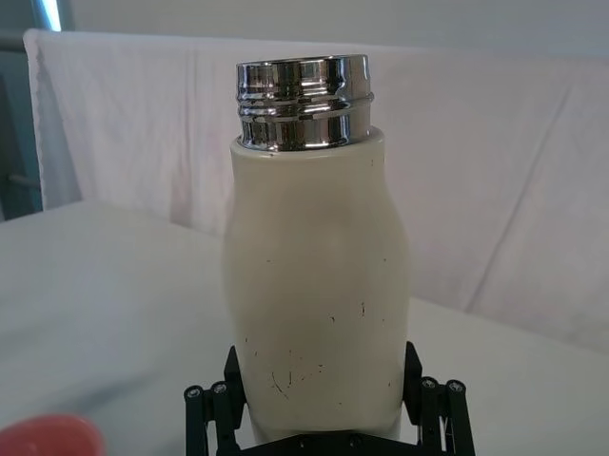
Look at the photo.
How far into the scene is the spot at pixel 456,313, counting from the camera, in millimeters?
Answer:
484 millimeters.
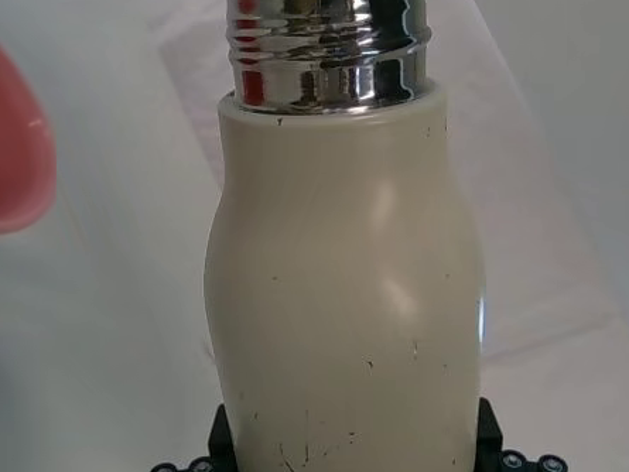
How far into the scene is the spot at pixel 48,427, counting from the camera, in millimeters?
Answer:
218 millimeters.
